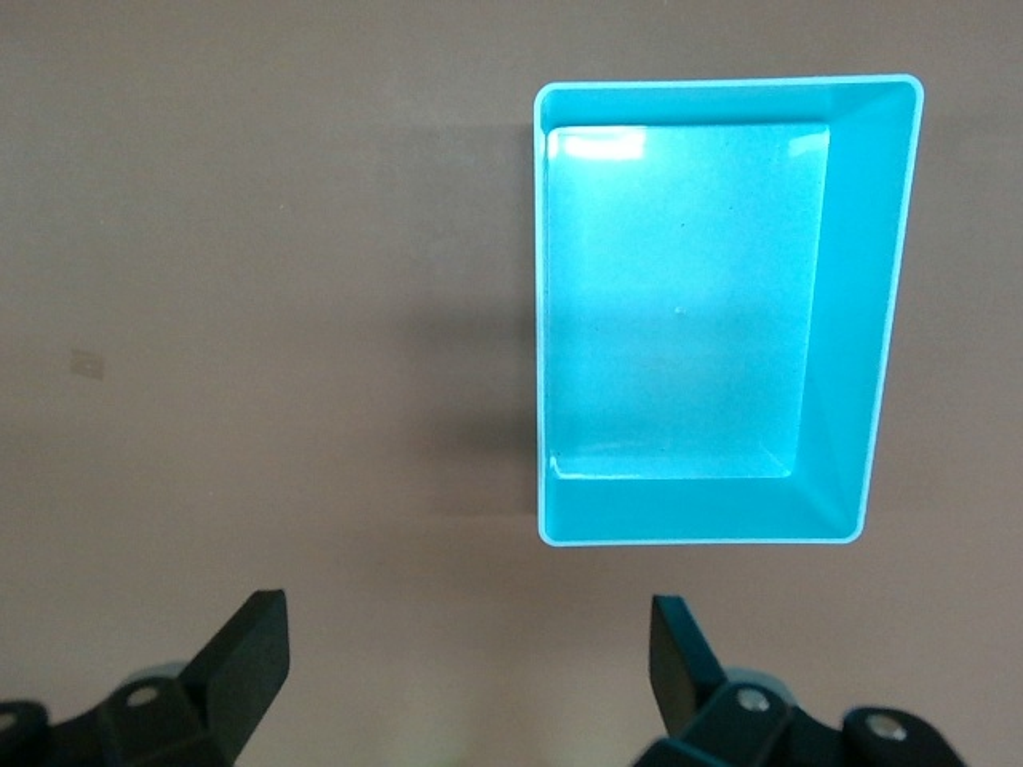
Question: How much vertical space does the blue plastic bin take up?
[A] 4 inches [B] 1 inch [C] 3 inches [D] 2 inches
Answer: [A] 4 inches

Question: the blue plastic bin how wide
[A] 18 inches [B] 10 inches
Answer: [B] 10 inches

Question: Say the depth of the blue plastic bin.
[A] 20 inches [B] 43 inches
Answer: [A] 20 inches

